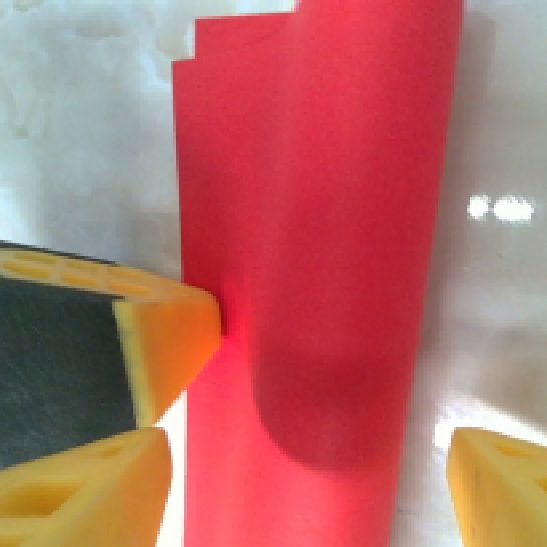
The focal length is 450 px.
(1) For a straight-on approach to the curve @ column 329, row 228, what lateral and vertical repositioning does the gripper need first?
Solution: You point straight at the curve @ column 329, row 228 after moving 4 millimeters right and 42 millimeters up.
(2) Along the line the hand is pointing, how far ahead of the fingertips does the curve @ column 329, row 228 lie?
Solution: The remaining forward travel before the fingers are even with the curve @ column 329, row 228 is 18 millimeters.
